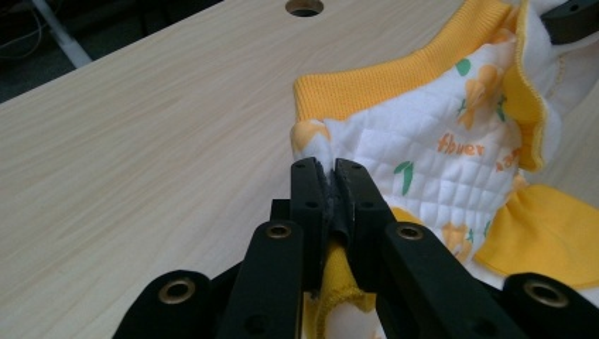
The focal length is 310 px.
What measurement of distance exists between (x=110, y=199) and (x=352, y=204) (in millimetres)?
227

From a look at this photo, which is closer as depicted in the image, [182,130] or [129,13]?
[182,130]

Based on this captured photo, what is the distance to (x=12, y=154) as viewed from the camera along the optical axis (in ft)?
0.856

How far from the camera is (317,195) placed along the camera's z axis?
8.3 cm

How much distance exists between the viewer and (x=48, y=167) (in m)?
0.254

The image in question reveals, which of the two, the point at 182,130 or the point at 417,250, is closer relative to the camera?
the point at 417,250

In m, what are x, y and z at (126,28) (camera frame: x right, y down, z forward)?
(-0.791, -0.644, 1.390)

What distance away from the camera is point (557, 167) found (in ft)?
0.855

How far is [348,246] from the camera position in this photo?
8.1cm

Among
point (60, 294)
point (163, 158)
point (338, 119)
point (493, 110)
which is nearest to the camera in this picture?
point (338, 119)

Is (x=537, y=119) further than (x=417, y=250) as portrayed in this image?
Yes

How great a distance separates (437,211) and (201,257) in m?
0.159

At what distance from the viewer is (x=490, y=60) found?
0.126m

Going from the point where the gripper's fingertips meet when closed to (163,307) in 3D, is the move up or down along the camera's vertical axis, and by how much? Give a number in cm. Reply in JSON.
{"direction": "down", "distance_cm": 1.7}

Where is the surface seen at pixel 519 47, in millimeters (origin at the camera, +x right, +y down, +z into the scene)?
(86, -48, 119)

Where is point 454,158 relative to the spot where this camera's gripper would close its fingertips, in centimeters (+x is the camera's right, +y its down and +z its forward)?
(5.7, -1.2, 1.8)

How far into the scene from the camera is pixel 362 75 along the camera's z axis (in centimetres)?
11.6

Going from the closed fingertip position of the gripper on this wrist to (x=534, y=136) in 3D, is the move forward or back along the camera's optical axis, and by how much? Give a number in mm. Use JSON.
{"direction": "forward", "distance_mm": 26}

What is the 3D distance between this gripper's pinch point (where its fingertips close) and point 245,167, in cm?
15.4

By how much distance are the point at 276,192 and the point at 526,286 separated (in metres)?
0.197

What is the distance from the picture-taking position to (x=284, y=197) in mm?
242

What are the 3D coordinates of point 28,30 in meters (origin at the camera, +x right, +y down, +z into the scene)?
(-1.187, -0.612, 1.338)

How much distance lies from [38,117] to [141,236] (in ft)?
0.567

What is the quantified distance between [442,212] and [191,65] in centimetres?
29.5

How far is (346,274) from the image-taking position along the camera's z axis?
76 millimetres

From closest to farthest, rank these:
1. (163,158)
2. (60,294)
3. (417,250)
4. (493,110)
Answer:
(417,250) → (493,110) → (60,294) → (163,158)

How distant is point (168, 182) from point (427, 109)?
0.207 meters
